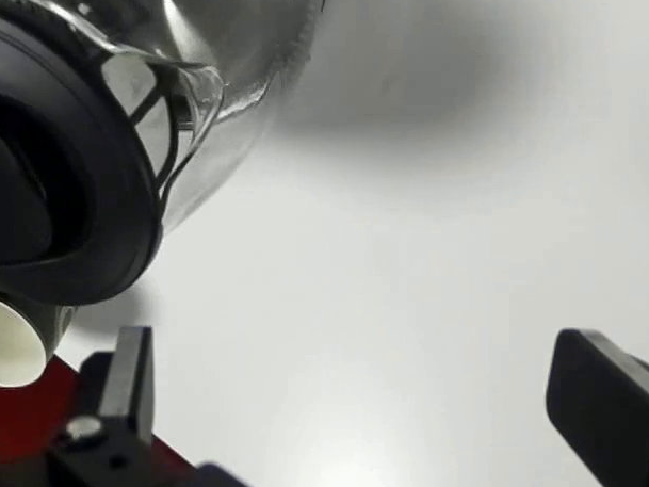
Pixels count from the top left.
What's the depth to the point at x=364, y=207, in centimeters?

47 cm

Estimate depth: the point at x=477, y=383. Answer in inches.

21 in

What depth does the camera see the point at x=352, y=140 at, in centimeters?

44 cm

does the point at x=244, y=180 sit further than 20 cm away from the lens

yes

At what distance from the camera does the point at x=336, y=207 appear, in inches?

19 in

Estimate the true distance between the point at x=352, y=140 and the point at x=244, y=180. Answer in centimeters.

7 cm

